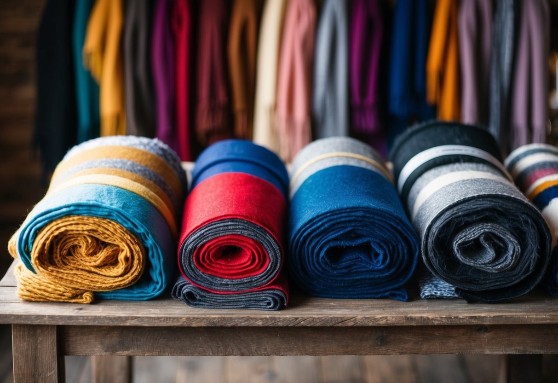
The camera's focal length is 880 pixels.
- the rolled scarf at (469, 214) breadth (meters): 0.12
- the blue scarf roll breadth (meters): 0.13
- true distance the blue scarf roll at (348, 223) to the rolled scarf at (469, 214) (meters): 0.13
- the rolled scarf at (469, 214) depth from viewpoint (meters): 0.97
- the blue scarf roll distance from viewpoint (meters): 0.99
